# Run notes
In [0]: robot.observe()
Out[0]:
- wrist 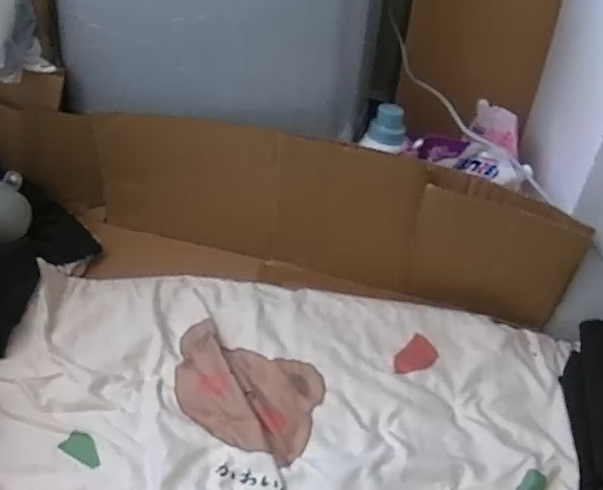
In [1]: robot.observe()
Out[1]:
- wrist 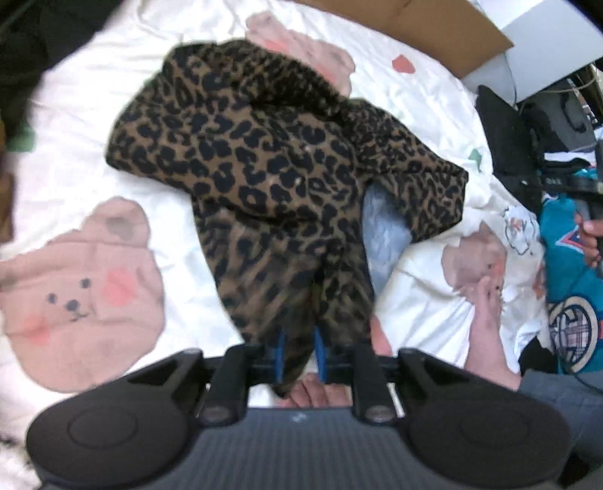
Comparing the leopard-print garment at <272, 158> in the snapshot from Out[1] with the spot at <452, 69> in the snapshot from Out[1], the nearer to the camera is the leopard-print garment at <272, 158> in the snapshot from Out[1].
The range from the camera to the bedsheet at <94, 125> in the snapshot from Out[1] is 0.196 metres.
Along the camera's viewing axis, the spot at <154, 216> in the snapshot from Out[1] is 0.213 metres out.
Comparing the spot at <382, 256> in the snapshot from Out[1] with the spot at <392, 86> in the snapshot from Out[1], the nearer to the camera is the spot at <382, 256> in the snapshot from Out[1].
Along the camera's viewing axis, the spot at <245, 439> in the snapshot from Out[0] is 0.582 metres out.
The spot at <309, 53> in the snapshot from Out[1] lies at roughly 0.333 metres from the camera.
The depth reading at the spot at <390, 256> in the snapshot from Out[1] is 0.294 metres.
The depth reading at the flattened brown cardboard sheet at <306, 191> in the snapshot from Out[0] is 0.785 metres.
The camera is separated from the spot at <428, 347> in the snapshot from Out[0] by 0.724 metres.
